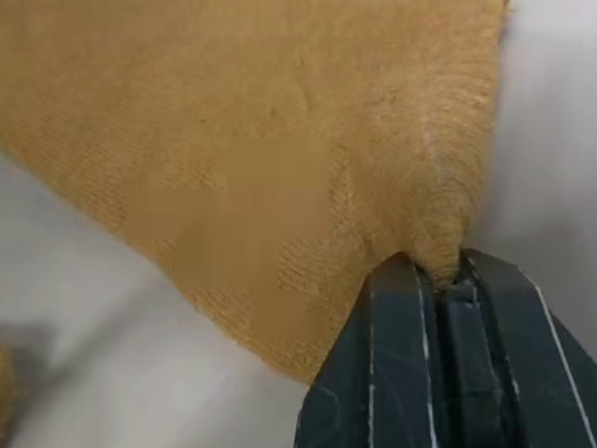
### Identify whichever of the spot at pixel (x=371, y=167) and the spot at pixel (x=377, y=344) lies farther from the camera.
spot at pixel (x=371, y=167)

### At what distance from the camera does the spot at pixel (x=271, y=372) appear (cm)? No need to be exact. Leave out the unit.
10

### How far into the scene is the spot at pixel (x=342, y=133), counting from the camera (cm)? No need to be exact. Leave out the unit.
11

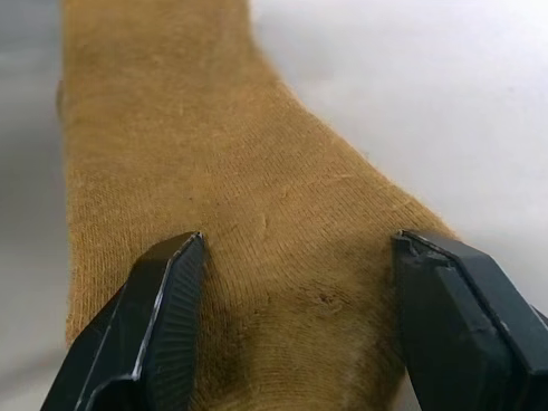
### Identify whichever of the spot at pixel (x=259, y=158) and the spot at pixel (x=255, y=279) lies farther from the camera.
spot at pixel (x=259, y=158)

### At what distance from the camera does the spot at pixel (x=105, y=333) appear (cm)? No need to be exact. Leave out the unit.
6

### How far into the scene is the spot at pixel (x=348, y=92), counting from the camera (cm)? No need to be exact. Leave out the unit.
16

